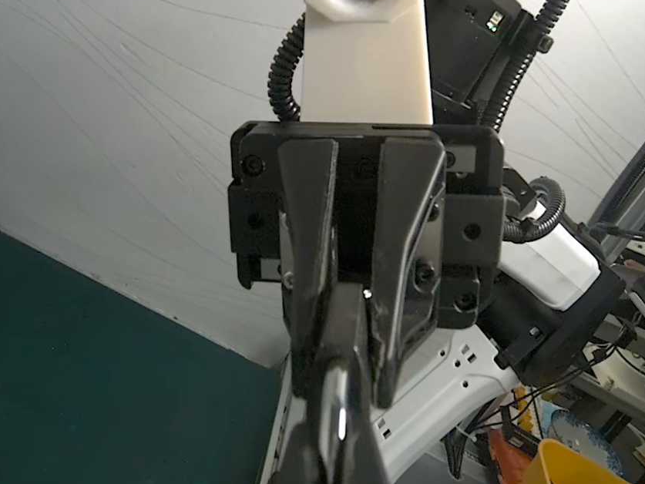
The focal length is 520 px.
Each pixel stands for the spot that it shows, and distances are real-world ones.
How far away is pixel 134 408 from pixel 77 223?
0.31m

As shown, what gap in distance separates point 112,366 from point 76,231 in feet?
0.80

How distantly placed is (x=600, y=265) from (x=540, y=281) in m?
0.07

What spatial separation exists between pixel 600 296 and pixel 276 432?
0.45 meters

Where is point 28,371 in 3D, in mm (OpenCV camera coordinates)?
(-343, 135, 632)

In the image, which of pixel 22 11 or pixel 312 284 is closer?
pixel 312 284

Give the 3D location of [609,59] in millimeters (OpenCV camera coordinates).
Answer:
(364, -218, 634)

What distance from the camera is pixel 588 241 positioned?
1.605 feet

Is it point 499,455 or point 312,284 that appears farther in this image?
point 499,455

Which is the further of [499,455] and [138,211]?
[499,455]

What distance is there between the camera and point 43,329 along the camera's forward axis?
68.3cm

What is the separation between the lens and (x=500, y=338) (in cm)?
50.6

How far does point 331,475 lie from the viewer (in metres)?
0.09

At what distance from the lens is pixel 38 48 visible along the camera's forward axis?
704 millimetres

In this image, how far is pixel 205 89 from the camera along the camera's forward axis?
27.76 inches

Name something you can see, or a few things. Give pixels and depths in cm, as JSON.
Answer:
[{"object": "silver shackle", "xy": [339, 408], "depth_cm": 9.7}]

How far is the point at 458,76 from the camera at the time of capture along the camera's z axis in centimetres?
24.7

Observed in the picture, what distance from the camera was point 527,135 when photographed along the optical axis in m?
0.69
